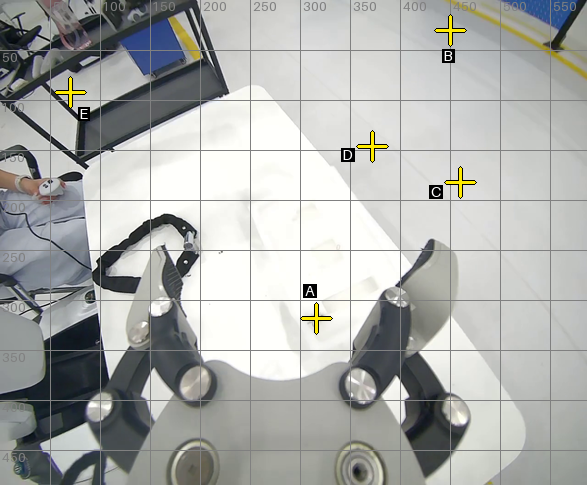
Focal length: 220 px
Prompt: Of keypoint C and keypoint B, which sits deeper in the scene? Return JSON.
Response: {"value": "keypoint B"}

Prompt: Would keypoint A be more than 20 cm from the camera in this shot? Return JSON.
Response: {"value": true}

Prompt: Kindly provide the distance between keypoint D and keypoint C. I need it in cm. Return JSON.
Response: {"value_cm": 50.8}

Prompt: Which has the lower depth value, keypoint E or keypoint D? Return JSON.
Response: {"value": "keypoint D"}

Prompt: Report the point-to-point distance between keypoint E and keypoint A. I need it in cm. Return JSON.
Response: {"value_cm": 334.6}

